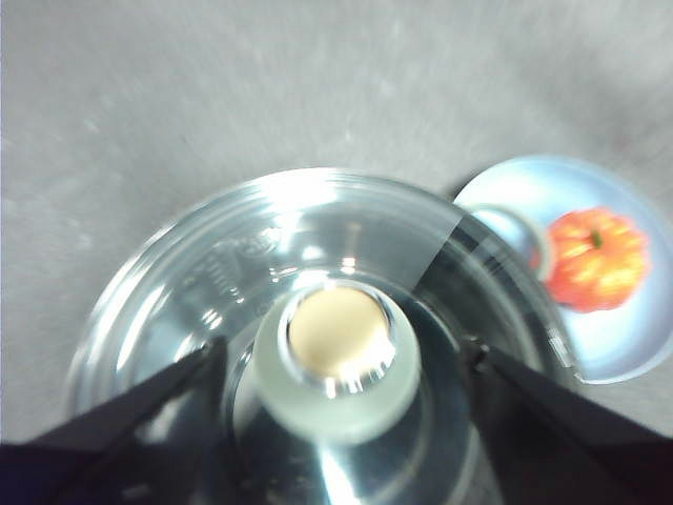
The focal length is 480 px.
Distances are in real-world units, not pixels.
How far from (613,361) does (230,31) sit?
493 mm

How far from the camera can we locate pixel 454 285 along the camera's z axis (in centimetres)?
29.1

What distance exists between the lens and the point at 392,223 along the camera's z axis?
29.3 centimetres

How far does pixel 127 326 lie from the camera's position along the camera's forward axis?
249 millimetres

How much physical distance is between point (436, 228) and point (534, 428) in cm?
20.1

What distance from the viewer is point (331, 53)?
20.44 inches

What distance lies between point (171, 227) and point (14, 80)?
36.5 cm

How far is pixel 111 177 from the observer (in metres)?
0.44

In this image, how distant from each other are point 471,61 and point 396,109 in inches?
4.34

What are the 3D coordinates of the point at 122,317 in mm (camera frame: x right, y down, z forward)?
(-114, 33, 246)

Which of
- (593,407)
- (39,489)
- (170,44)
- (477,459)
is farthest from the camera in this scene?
(170,44)

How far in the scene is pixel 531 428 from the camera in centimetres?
9.0

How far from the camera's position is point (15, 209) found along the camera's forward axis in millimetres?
421

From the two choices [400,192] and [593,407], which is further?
[400,192]

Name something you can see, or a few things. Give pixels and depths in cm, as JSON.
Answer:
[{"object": "knob", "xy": [339, 348], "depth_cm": 18.0}, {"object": "lid", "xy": [190, 305], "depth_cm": 27.7}]

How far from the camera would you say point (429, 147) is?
1.548 feet

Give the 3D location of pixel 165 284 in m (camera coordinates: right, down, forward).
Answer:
(-0.098, 0.017, 0.262)

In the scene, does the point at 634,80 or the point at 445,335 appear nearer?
the point at 445,335
